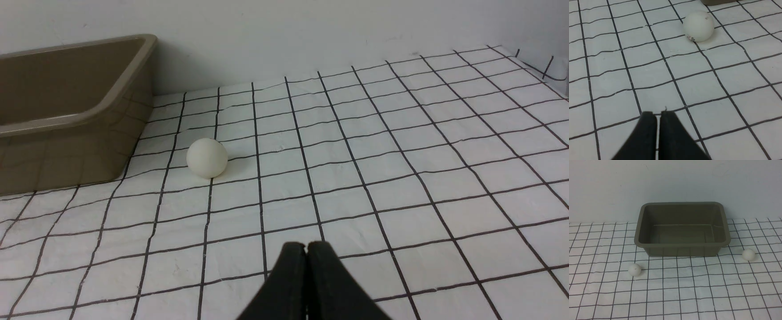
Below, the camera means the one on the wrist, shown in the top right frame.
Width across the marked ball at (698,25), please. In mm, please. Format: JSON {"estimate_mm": 40}
